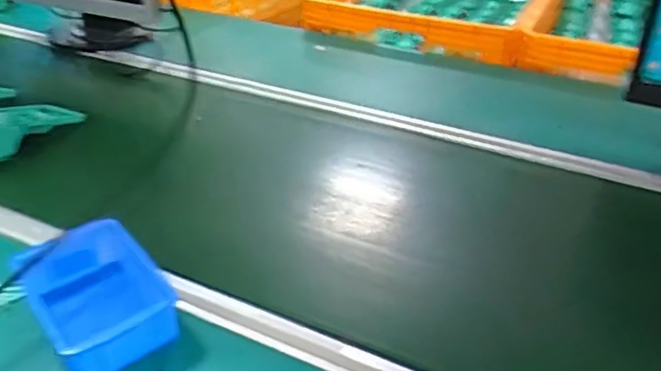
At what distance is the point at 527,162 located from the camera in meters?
0.91

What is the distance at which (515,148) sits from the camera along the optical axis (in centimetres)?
91.6

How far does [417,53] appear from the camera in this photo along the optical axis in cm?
120.4

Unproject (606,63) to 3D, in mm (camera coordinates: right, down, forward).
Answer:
(463, -205, 985)

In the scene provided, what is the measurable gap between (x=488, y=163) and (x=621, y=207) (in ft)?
0.68

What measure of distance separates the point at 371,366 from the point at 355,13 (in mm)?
913

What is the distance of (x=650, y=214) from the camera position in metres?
0.80

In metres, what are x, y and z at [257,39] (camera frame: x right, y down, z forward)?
(-0.172, -0.343, 1.387)

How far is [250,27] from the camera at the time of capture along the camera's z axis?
141.9 cm

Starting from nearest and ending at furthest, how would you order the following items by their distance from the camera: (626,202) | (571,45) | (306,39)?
1. (626,202)
2. (571,45)
3. (306,39)

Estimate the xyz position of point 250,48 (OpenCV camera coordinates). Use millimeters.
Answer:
(-187, -319, 1377)

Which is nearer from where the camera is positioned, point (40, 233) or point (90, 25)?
point (40, 233)

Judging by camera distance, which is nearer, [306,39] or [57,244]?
[57,244]

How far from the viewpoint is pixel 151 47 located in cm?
117.7

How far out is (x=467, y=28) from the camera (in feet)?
3.87

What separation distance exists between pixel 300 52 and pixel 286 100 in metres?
0.32

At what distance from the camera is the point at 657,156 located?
0.82m

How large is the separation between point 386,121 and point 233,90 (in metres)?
0.27

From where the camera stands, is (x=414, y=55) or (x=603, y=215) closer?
(x=603, y=215)

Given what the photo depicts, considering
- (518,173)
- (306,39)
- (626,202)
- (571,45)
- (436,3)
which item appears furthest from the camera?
(436,3)

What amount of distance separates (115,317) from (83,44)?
0.89 meters

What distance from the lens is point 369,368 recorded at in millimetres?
508

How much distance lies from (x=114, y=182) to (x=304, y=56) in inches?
26.53
